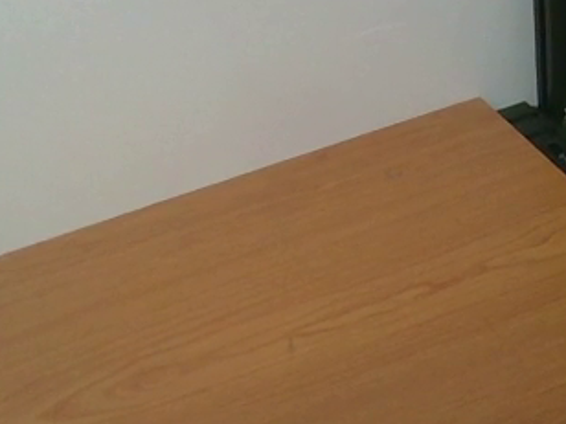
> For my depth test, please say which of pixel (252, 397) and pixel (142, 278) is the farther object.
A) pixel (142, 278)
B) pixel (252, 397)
A)
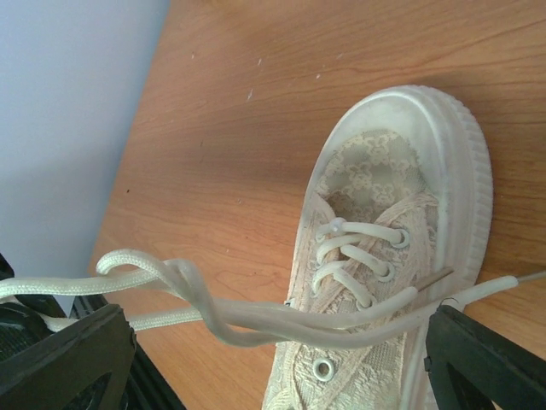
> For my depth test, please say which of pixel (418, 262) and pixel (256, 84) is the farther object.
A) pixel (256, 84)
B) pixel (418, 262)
A)
